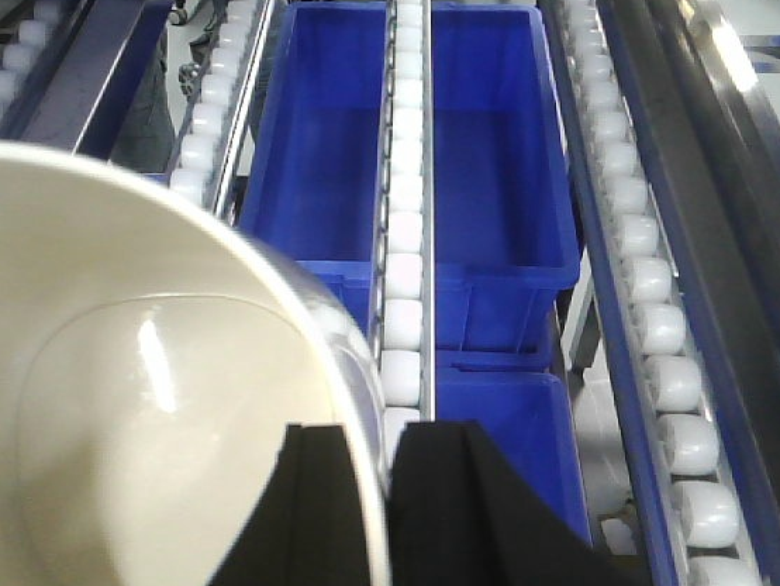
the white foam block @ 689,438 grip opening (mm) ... 26
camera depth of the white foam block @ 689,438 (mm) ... 349
